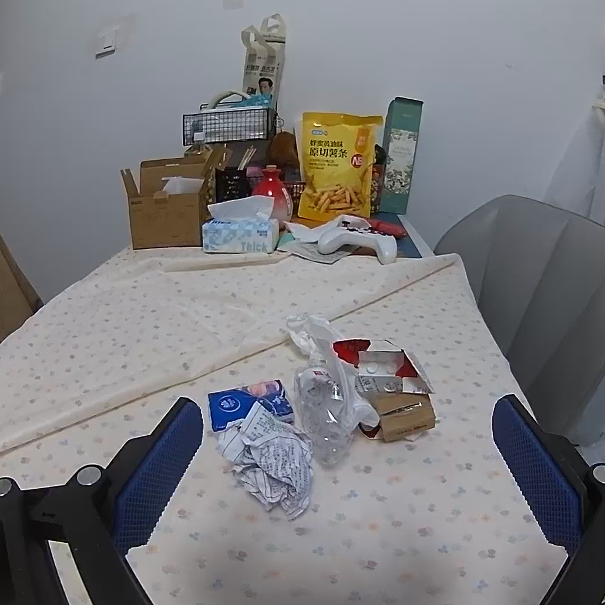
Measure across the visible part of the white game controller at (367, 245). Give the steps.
Real size ≈ 15.1 cm
Edge pixels: (320, 237), (396, 250)
Size in pixels = √((396 − 320)² + (250 − 237)²) = 77 px
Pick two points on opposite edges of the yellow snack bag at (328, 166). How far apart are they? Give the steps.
Real size ≈ 18.1 cm
Edge pixels: (302, 165), (371, 169)
Size in pixels = √((371 − 302)² + (169 − 165)²) = 69 px
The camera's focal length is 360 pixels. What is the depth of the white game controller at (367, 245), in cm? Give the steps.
Distance = focal length × real size / size in pixels = 360 × 15.1 / 77 = 70.6 cm
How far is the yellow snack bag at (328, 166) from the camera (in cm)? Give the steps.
Distance = focal length × real size / size in pixels = 360 × 18.1 / 69 = 94.4 cm
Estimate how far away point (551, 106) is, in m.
0.98
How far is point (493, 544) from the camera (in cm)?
21.2
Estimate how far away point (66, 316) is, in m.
0.43
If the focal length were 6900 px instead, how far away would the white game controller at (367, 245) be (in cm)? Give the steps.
Distance = focal length × real size / size in pixels = 6900 × 15.1 / 77 = 1353.1 cm
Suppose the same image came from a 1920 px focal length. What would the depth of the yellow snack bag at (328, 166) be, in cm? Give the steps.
Distance = focal length × real size / size in pixels = 1920 × 18.1 / 69 = 503.7 cm
